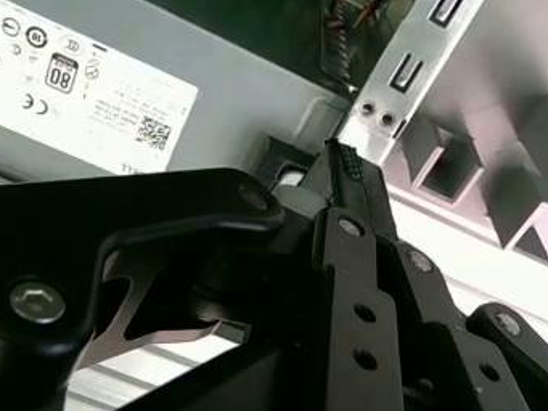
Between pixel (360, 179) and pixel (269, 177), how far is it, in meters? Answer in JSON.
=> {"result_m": 0.056}
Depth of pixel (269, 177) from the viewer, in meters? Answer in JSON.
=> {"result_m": 0.211}
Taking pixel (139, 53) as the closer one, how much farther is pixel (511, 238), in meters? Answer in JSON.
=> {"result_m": 0.155}
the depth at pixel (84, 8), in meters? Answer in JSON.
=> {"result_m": 0.198}
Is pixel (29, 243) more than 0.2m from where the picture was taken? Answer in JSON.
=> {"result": false}
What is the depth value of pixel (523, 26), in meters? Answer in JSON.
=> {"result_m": 0.339}
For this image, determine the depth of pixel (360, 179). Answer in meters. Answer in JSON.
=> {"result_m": 0.160}
